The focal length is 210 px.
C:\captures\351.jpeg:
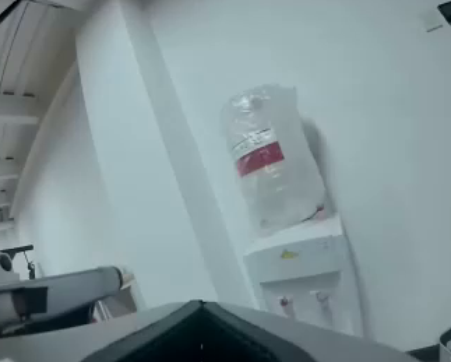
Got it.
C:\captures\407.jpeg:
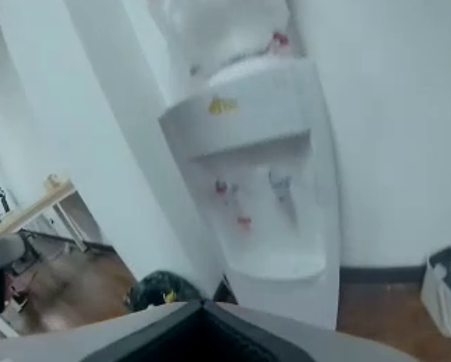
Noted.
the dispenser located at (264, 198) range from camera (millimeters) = 435
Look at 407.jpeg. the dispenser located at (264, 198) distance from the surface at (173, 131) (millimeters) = 226
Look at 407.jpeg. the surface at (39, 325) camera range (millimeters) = 1094
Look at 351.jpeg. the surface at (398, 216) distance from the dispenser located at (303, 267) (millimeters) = 469
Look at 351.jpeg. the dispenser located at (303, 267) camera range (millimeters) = 541
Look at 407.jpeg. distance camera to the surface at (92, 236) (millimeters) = 1733
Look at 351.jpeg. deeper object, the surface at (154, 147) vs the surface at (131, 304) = surface at (131, 304)
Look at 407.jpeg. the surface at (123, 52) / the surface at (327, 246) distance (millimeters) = 801
